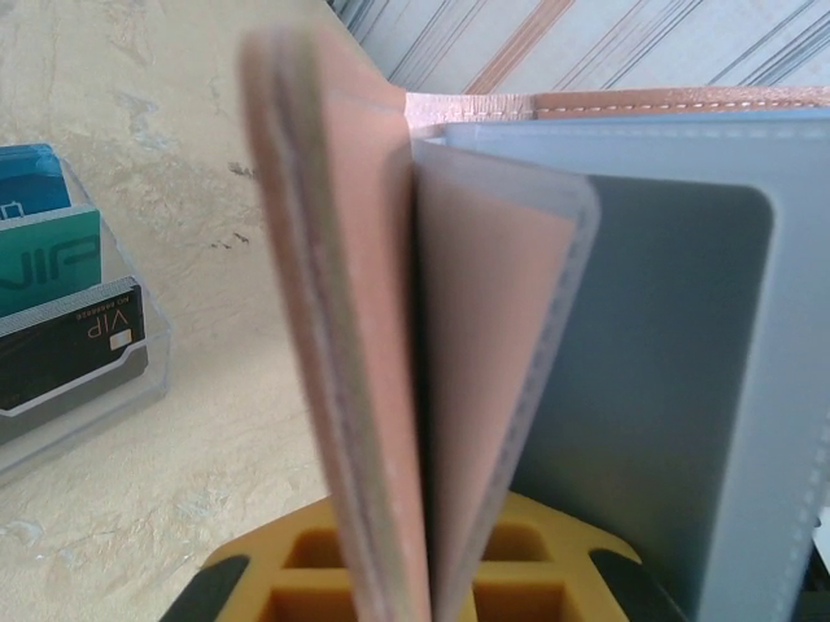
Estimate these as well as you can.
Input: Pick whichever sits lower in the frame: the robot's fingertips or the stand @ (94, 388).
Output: The robot's fingertips.
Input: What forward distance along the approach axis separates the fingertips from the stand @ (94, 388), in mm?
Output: 134 millimetres.
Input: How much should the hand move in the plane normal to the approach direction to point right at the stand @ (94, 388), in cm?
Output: Left by 15.7 centimetres, down by 7.2 centimetres.
